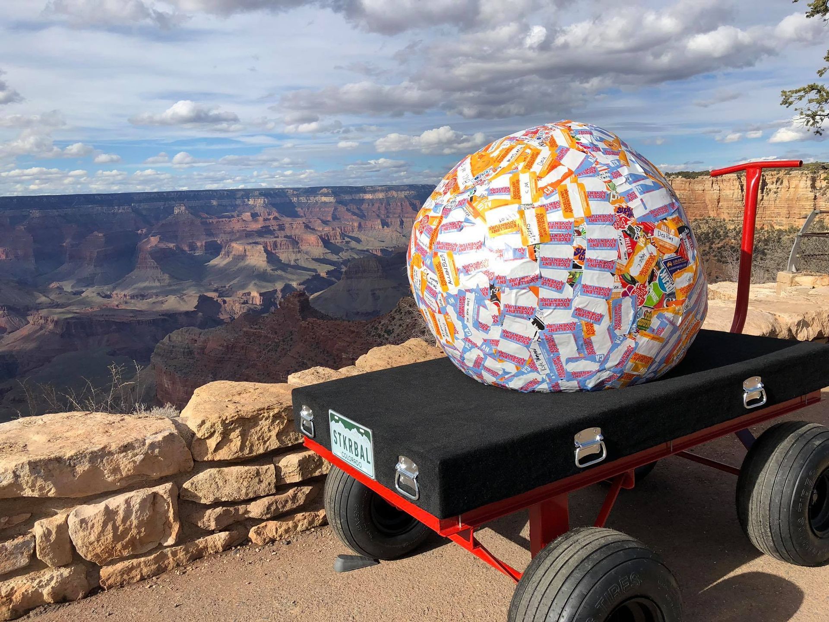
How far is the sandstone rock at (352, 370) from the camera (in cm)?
400.8
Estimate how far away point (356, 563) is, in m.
3.16
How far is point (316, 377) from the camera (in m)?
3.86
